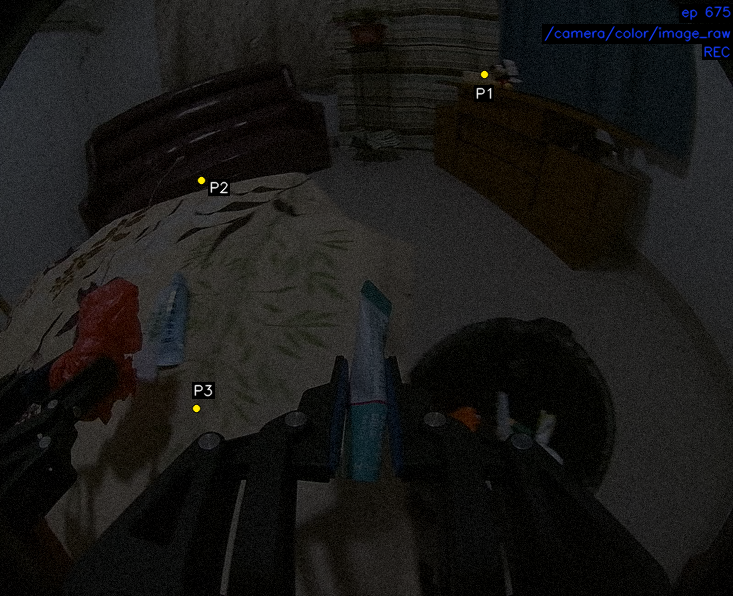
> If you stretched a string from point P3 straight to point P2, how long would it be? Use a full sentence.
From point P3 to point P2 it is 1820 millimetres.
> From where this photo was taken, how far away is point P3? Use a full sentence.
Point P3 appears at a camera distance of 142 millimetres.
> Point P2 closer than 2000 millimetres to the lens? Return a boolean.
True
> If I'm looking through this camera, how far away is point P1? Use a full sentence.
Relative to the camera, point P1 sits at a depth of 1208 millimetres.
